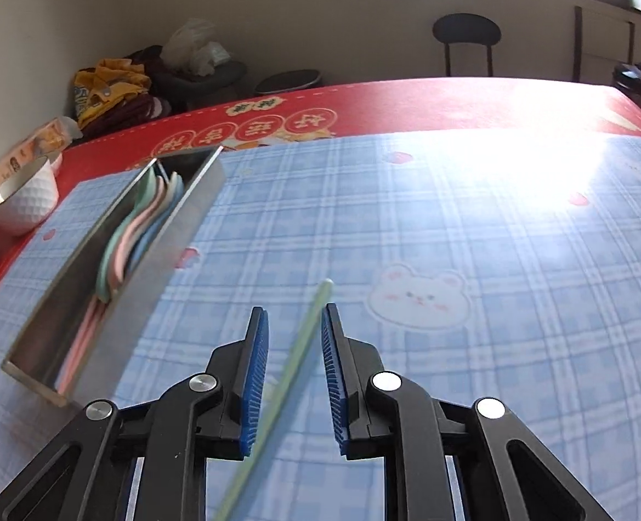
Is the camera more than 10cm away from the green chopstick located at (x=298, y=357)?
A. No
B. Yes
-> B
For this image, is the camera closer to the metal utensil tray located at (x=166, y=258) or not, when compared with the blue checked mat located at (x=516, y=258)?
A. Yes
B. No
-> B
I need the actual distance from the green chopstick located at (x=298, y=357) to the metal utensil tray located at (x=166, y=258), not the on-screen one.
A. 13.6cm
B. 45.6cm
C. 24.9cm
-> A
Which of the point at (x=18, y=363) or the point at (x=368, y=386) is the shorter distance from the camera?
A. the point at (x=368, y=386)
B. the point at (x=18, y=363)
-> A
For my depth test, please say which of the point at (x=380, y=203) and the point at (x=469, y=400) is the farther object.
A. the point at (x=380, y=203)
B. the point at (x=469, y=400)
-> A
